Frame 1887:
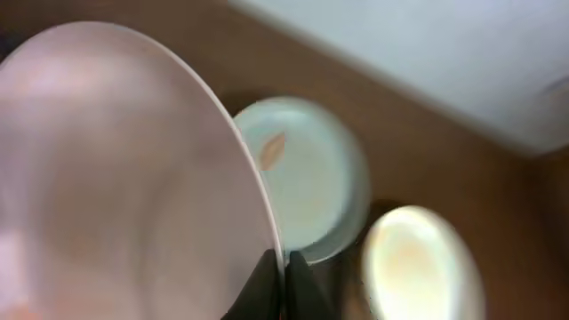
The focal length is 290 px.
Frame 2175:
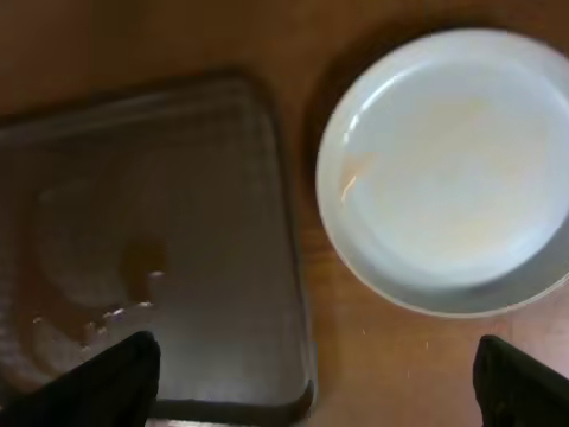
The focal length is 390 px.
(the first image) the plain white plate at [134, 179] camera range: 13.6cm
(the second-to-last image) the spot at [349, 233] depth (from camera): 36.7cm
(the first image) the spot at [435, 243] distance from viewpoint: 42.0cm
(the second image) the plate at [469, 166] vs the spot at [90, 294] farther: the spot at [90, 294]
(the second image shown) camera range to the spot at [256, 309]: 33.9cm
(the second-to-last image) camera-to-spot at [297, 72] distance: 50.2cm
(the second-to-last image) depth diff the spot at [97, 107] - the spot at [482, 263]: -35.8cm
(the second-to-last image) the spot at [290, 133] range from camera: 38.1cm
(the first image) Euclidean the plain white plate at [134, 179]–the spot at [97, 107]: 3.9cm
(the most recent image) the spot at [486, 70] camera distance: 23.9cm
